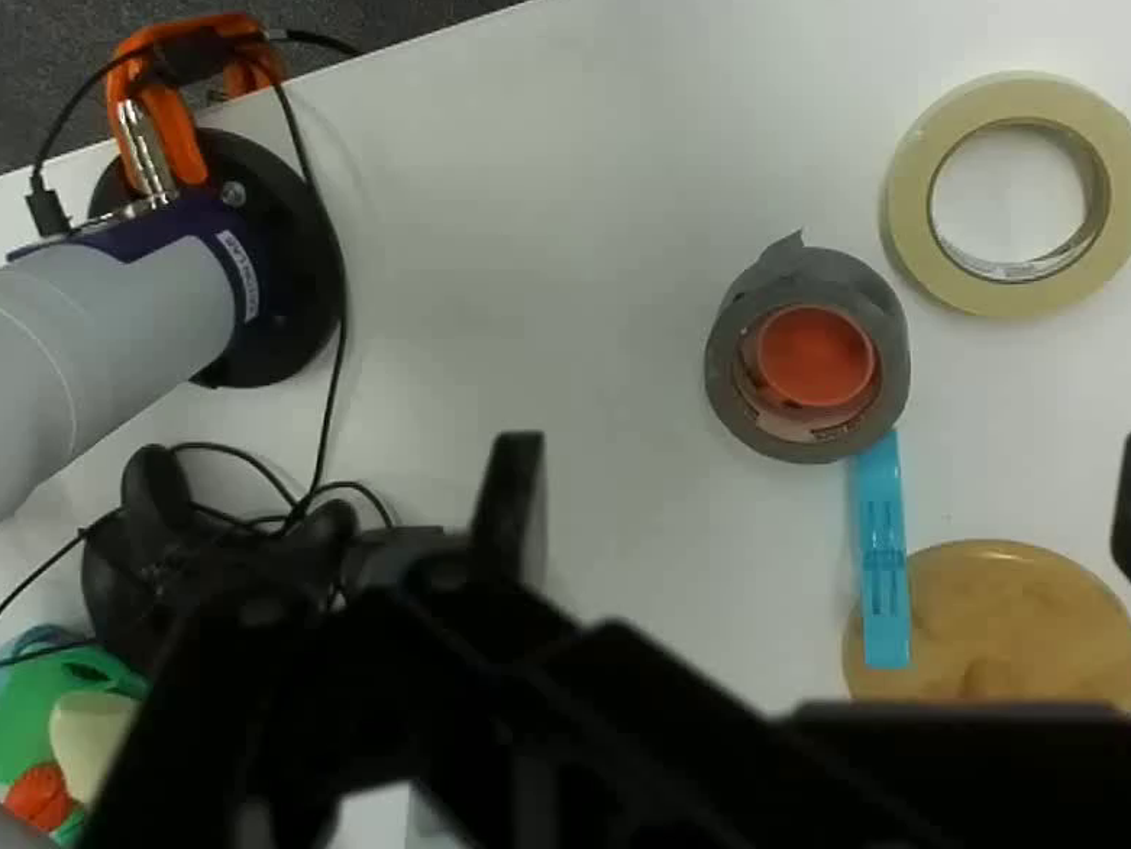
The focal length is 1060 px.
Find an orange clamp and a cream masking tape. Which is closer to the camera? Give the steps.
Orange clamp: pixel (173, 135), depth ≈ 59.2 cm
Cream masking tape: pixel (910, 202), depth ≈ 52.8 cm
Compare the depths: 52.8 < 59.2
Closer to the camera: cream masking tape
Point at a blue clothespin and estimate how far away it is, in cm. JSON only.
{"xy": [881, 558], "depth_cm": 56.3}
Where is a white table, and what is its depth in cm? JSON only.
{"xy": [559, 241], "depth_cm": 58.9}
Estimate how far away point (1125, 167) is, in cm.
49.3
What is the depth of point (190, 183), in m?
0.601
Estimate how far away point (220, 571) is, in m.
0.666
